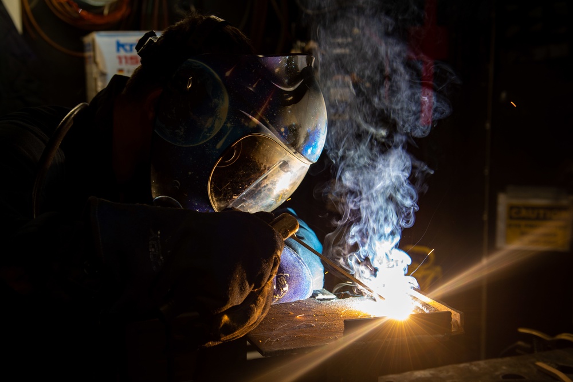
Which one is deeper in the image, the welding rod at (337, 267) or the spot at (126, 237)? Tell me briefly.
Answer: Looks like the welding rod at (337, 267).
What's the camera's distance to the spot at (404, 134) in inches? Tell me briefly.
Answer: Depth: 55.2 inches.
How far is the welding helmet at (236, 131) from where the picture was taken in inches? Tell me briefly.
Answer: It's about 36.3 inches away.
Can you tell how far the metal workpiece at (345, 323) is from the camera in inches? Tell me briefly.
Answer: Roughly 32.0 inches.
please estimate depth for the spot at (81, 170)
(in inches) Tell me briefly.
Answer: Its depth is about 40.2 inches.
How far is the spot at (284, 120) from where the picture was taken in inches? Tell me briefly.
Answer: Estimated at 37.3 inches.
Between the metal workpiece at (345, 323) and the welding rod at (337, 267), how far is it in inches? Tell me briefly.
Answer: approx 5.9 inches
